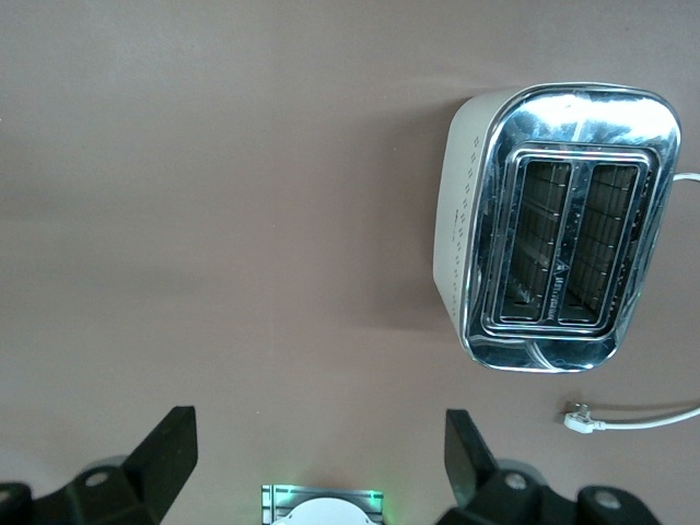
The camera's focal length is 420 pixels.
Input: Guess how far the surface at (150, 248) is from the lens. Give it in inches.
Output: 21.3
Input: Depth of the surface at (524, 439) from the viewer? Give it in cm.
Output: 63.3
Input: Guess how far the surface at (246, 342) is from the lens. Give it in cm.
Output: 58.5
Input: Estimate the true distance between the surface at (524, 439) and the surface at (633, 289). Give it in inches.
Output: 14.5
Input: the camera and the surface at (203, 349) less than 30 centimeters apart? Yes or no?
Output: no
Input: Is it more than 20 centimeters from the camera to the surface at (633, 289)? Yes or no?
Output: yes
